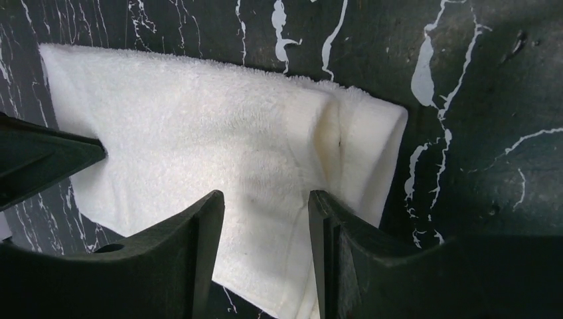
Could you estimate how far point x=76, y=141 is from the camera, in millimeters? About 240 millimeters from the camera.
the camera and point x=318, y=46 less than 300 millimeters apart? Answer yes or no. yes
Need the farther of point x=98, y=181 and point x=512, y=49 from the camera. I'd go with point x=98, y=181.
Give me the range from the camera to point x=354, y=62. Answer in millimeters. Maybe 129 millimeters.
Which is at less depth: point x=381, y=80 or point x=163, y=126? Point x=381, y=80, it seems.
